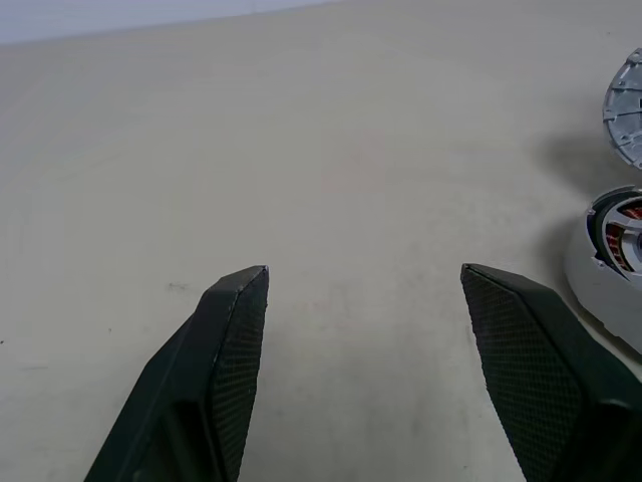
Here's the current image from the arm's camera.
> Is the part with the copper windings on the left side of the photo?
No, it's on the right
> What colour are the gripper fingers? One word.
Black
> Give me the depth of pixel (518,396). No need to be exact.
0.07m
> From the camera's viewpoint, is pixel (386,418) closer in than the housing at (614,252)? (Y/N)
Y
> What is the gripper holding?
Nothing
